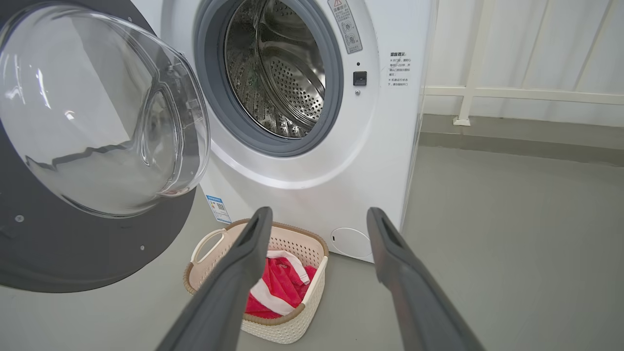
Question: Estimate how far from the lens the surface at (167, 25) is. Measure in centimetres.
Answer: 48.4cm

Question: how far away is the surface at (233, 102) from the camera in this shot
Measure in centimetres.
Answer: 60.8cm

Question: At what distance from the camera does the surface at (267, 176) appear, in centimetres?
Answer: 62.7cm

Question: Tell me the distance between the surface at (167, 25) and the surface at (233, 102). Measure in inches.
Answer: 7.8in

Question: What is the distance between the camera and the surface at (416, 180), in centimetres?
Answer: 94.2cm

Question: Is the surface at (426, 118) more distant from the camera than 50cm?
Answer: Yes

